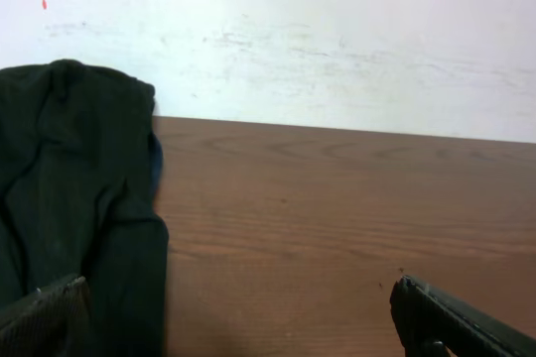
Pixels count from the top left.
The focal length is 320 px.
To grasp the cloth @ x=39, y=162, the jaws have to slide left.
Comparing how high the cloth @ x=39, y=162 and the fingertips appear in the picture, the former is higher.
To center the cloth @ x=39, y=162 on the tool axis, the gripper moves 196 millimetres to the left and 48 millimetres down.
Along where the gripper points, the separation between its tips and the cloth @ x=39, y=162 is 211 millimetres.
